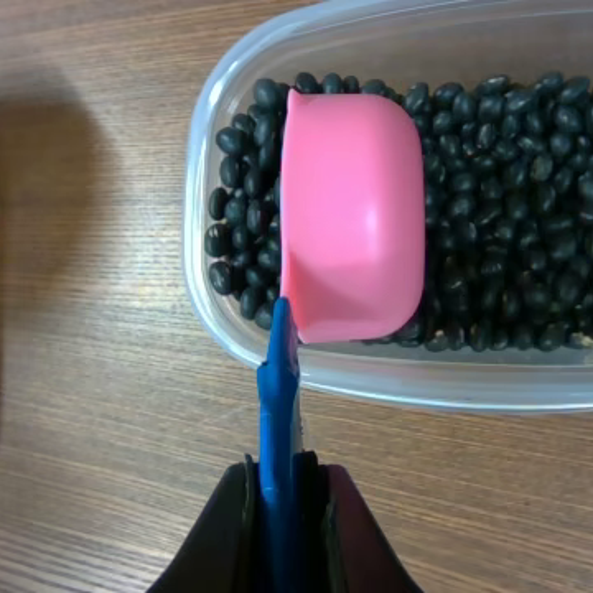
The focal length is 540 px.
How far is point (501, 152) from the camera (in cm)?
18.9
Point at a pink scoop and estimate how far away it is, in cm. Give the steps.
Position in the image: (353, 178)
Opposite edges: (352, 96), (352, 338)
Size in the image = 338 - 96 = 242 px
True size ≈ 6.2 cm
Depth = focal length × true size / size in the image = 540 × 6.2 / 242 = 13.8 cm
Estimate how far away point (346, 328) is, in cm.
13.7
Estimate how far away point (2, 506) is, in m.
0.29
